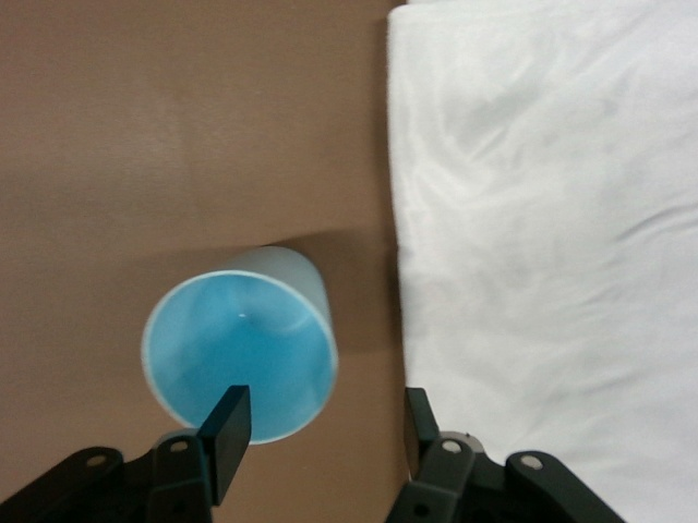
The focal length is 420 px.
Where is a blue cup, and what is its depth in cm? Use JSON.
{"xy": [248, 321], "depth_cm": 24.7}
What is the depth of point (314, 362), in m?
0.21
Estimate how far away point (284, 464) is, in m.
0.28
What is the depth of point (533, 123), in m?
0.21
